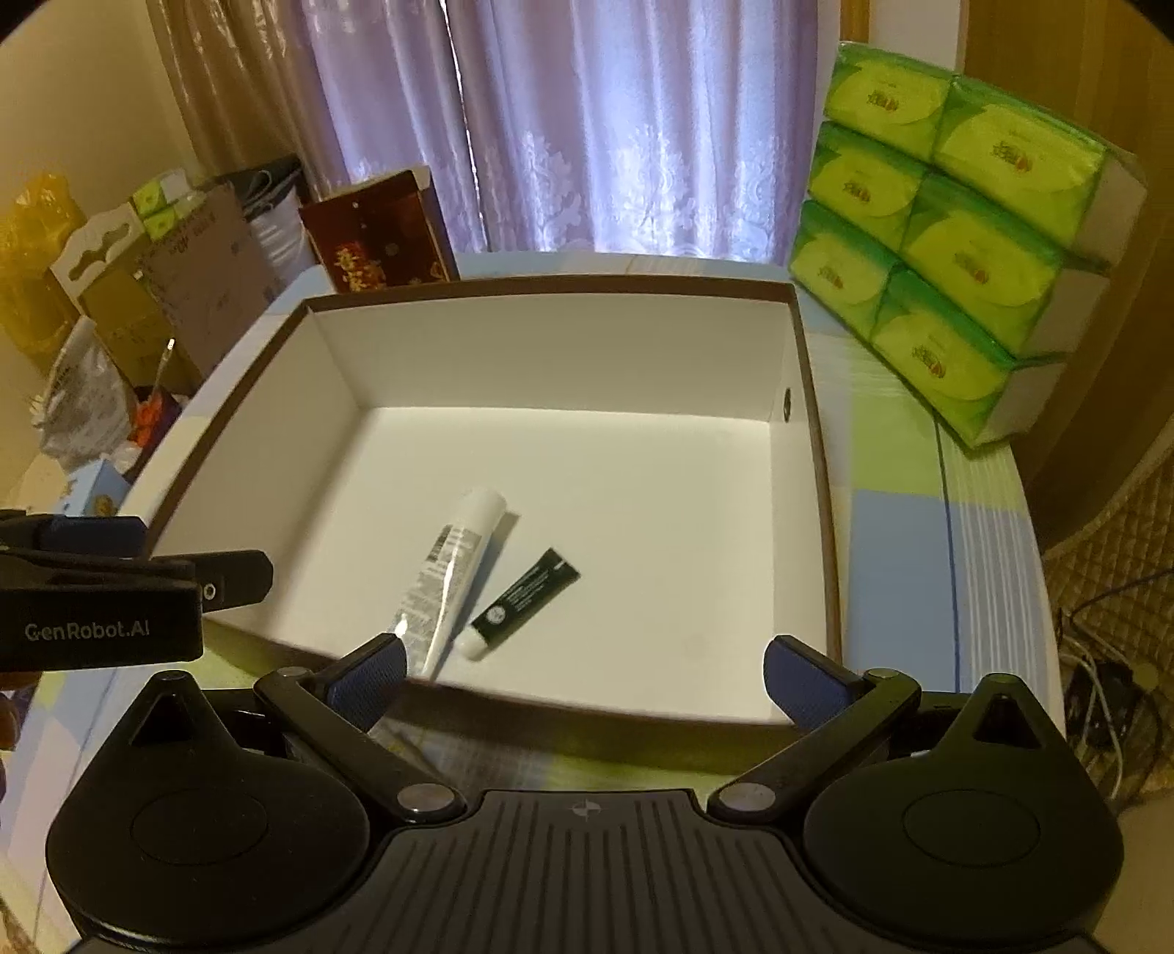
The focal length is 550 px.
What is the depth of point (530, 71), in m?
1.019
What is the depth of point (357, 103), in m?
1.097
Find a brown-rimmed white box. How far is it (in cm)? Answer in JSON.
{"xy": [344, 366], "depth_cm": 40.6}
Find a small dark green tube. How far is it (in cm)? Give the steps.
Position in the image: (529, 595)
Edges: (465, 655), (565, 561)
Size in pixels = sqrt((565 - 465)^2 + (655 - 561)^2) = 137 px
Real size ≈ 8.2 cm
Depth = focal length * real size / size in pixels = 550 * 8.2 / 137 = 32.9 cm
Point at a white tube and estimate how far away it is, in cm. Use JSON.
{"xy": [451, 569], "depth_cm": 31.9}
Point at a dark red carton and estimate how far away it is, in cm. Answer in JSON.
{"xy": [382, 235], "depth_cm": 39.3}
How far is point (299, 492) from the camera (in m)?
0.376
